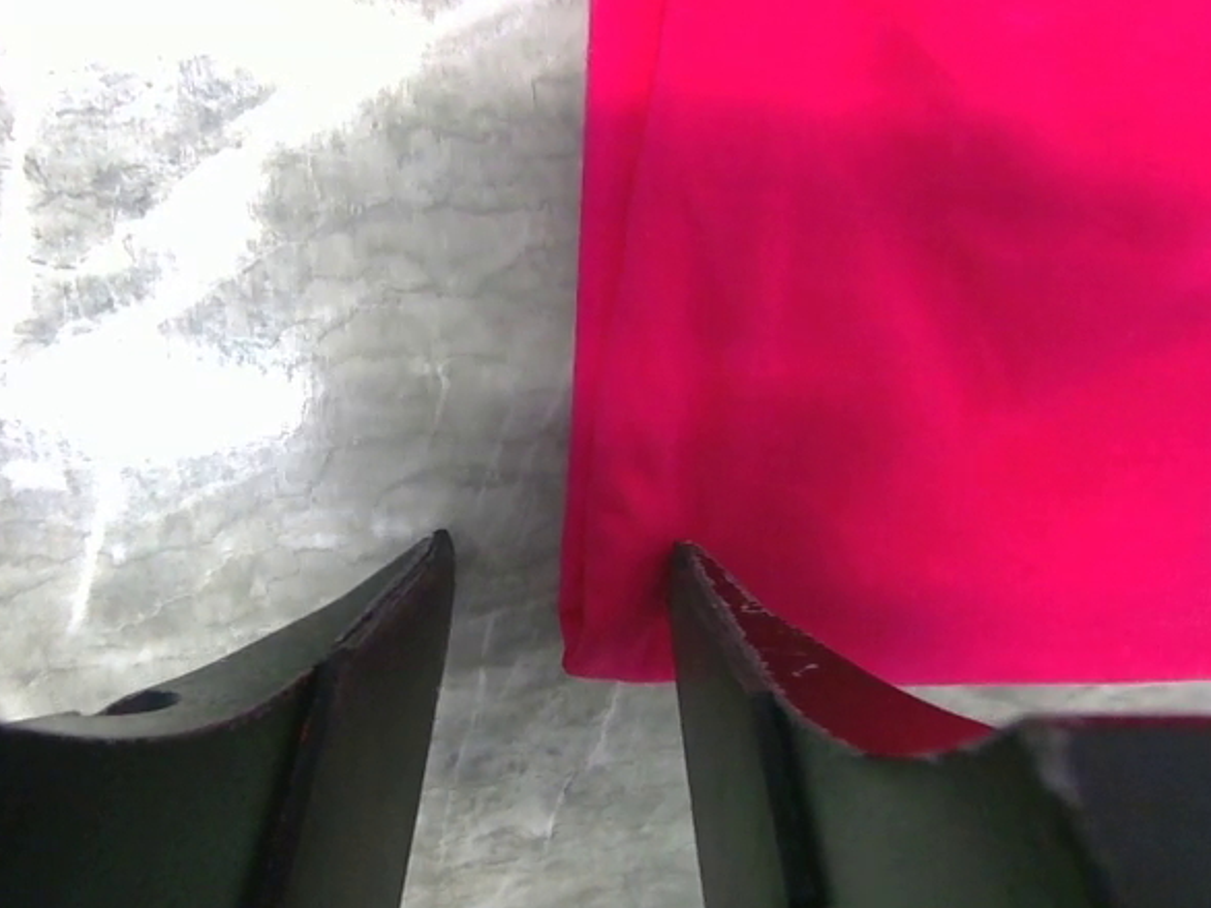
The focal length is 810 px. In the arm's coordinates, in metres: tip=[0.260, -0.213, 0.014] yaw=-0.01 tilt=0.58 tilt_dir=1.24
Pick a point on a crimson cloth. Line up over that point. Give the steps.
Crimson cloth: at (916, 350)
Going straight down, the gripper lands at: (552, 542)
Error right in the picture ≈ 0.065 m
Error up in the picture ≈ 0.038 m
Picture right, in the arm's axes = (cos(yaw), sin(yaw)) = (cos(-0.01), sin(-0.01)) = (1.000, -0.010)
Picture up, in the arm's axes = (-sin(yaw), cos(yaw)) = (0.010, 1.000)
Move = error right × picture right + error up × picture up = 0.065 × (1.000, -0.010) + 0.038 × (0.010, 1.000) = (0.065, 0.037) m
New position = tip + move = (0.260, -0.213) + (0.065, 0.037) = (0.325, -0.176) m
Length of the move = √(0.065² + 0.037²) = 0.075 m
Lined up before moving (within 0.02 m)? 0.075 ≥ 0.02, so no
